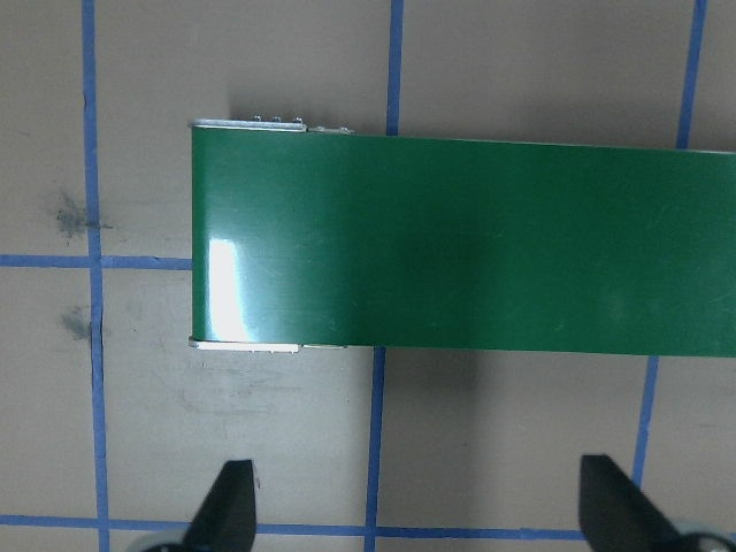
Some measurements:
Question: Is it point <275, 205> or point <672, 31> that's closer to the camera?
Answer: Point <275, 205>

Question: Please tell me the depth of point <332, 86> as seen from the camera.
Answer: 42.6 centimetres

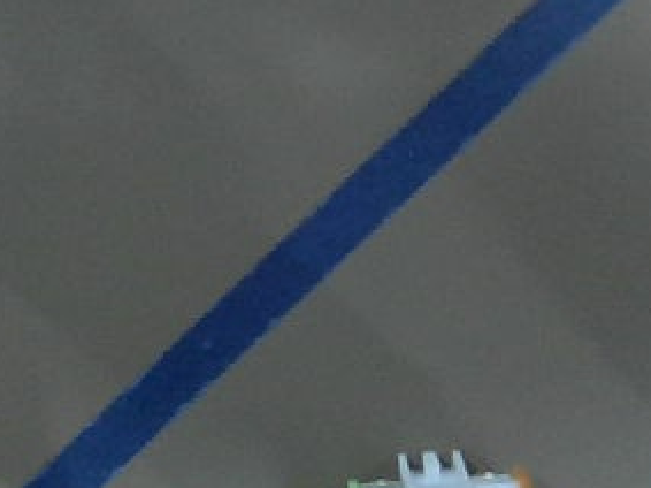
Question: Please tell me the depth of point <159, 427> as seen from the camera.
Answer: 18.7 centimetres

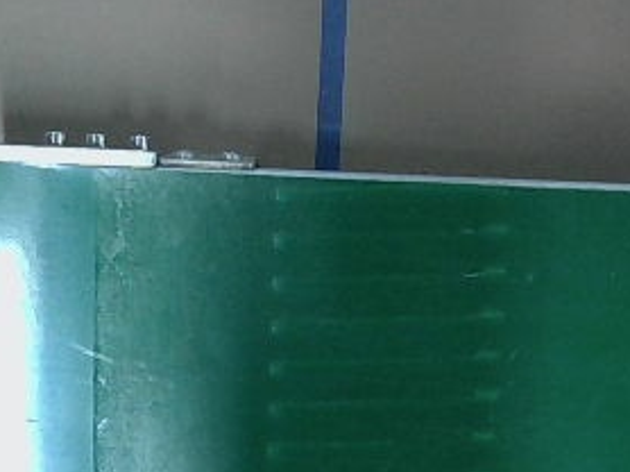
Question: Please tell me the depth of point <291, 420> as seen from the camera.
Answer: 36.6 centimetres

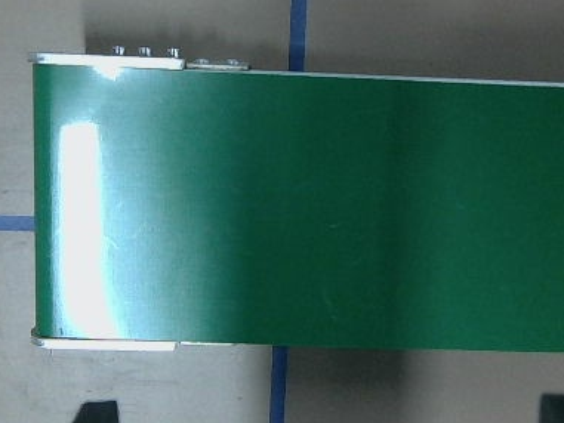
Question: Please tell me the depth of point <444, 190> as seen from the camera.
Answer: 37.1 centimetres

